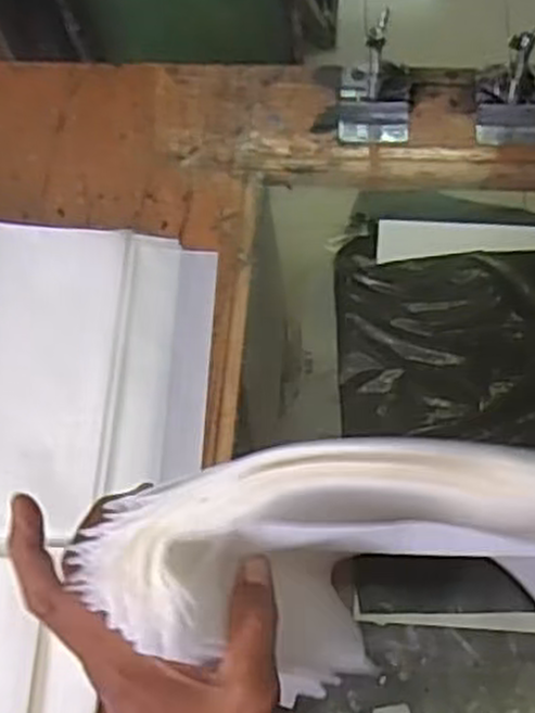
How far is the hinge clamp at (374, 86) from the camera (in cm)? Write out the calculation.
Endpoints: (383, 9), (377, 145)
Physical size ≈ 11.5 cm
Size in the image = √((383 - 377)² + (145 - 9)²) = 136 px
Focal length ≈ 850 px
Depth = focal length × physical size / size in the image = 850 × 11.5 / 136 = 71.9 cm
